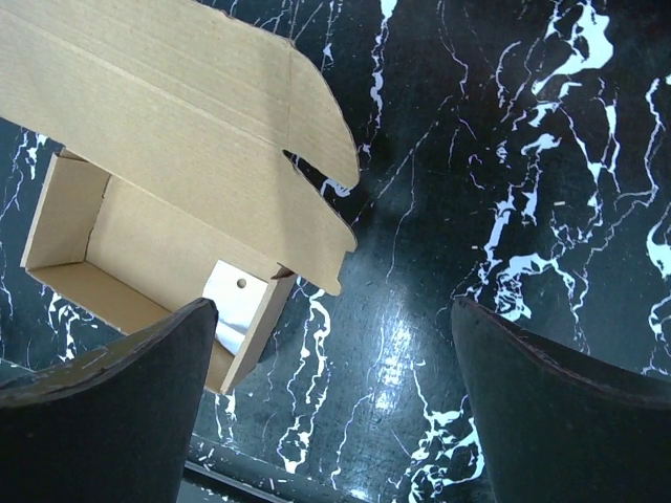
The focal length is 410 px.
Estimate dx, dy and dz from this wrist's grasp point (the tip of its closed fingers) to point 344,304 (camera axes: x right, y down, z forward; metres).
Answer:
(0.005, 0.016, 0.150)

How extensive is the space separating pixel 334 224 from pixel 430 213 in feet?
0.375

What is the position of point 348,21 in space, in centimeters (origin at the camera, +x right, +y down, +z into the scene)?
(0.6, -15.8, 27.4)

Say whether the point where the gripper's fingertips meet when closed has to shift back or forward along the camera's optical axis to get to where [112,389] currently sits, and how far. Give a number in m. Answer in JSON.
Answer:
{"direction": "back", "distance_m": 0.069}

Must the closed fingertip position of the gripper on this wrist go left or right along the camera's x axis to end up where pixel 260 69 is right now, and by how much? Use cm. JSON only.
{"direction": "left", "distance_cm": 2.7}

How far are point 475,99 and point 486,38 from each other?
0.123 ft

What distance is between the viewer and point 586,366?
0.084 meters

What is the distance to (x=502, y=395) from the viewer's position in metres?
0.104

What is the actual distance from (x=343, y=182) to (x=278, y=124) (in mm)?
36

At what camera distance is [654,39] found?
0.237 metres

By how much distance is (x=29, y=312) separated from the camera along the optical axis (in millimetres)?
366

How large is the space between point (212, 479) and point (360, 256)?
0.240m

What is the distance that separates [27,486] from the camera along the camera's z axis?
6.2 centimetres

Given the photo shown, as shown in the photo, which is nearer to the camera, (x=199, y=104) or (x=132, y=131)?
(x=199, y=104)

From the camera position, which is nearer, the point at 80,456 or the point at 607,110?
the point at 80,456

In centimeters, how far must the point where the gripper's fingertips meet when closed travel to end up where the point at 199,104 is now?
11.1

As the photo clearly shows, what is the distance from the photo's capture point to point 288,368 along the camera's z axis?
1.036 ft

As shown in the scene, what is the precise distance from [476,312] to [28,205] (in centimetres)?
39.0

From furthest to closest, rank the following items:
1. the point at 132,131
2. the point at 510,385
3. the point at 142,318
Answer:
the point at 142,318
the point at 132,131
the point at 510,385

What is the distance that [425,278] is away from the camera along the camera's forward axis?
28.4 centimetres

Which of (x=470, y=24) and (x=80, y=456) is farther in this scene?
(x=470, y=24)

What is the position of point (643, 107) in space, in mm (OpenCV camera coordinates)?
(182, -89, 243)

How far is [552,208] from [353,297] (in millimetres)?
144

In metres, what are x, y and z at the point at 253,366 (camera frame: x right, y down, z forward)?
(-0.065, 0.083, 0.310)

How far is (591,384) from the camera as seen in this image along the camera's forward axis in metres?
0.071

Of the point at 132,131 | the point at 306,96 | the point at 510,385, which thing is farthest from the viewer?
the point at 132,131

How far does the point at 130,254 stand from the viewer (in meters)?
0.333
